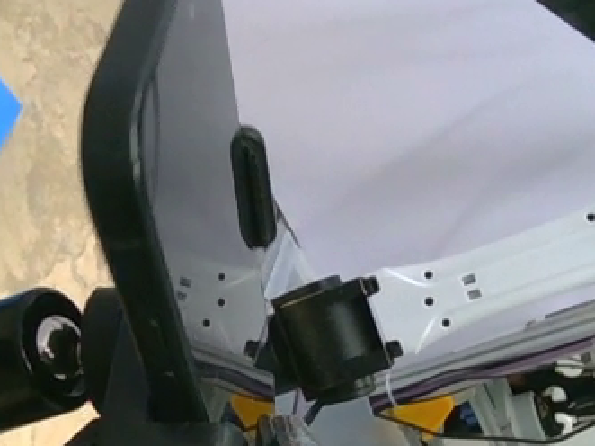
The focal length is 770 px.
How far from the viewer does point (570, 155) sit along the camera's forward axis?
795 millimetres

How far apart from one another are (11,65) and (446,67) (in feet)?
1.387

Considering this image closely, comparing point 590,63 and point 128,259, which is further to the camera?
point 590,63

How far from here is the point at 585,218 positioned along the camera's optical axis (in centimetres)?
51.7

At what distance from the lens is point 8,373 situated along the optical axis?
5.72 inches

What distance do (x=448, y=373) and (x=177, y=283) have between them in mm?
842

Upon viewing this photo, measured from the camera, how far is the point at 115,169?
0.095 meters

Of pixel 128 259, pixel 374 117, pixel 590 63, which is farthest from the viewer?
pixel 374 117

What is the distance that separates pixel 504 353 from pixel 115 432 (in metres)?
0.816

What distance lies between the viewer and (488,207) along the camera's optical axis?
833mm

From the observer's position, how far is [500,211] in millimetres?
835

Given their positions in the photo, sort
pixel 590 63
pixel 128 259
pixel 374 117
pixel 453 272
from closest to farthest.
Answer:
1. pixel 128 259
2. pixel 453 272
3. pixel 590 63
4. pixel 374 117

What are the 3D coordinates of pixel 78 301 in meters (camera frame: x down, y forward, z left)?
(0.051, 0.495, 0.144)

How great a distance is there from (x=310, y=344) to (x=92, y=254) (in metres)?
0.164

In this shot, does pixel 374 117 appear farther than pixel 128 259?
Yes

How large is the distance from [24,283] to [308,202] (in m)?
0.457

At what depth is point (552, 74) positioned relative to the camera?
762mm

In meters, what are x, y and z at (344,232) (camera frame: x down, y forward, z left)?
(0.013, 0.880, -0.050)

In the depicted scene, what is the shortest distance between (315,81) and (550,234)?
0.353 metres

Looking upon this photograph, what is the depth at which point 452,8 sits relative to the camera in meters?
0.752

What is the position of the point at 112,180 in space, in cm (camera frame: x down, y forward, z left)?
(-0.5, 9.5, 2.3)

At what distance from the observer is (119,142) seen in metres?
0.095

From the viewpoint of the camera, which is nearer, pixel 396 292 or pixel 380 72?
pixel 396 292
